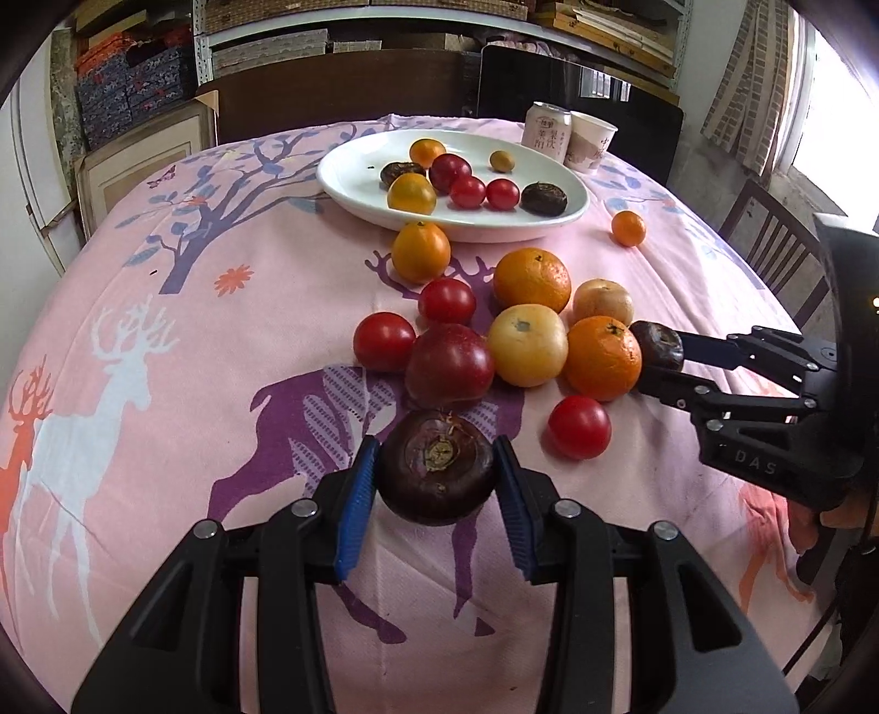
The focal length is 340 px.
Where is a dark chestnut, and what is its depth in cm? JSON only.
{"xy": [434, 474], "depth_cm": 10.3}
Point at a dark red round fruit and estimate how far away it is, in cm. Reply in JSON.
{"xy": [385, 335], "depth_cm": 15.6}
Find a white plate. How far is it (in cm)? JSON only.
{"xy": [349, 172], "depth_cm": 29.5}
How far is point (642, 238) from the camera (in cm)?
27.0
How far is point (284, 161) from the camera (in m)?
0.357
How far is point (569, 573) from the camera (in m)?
0.057
